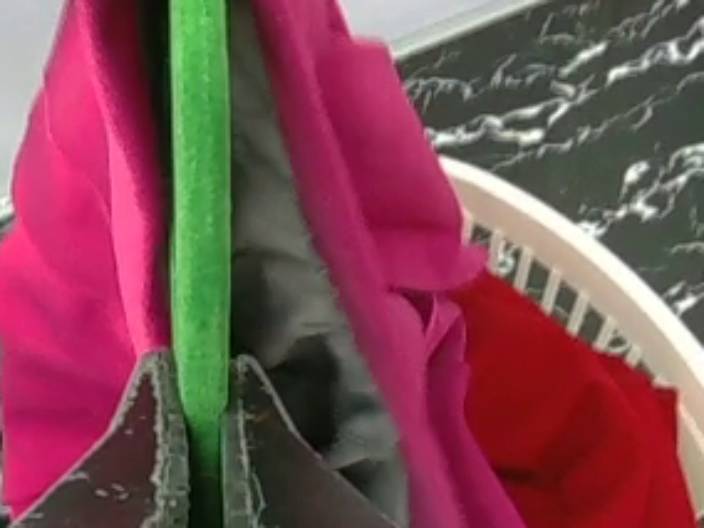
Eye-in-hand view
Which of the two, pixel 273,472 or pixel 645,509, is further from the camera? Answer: pixel 645,509
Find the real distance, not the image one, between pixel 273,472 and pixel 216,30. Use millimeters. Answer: 55
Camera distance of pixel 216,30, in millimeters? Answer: 119
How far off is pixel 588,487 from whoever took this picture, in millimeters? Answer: 463
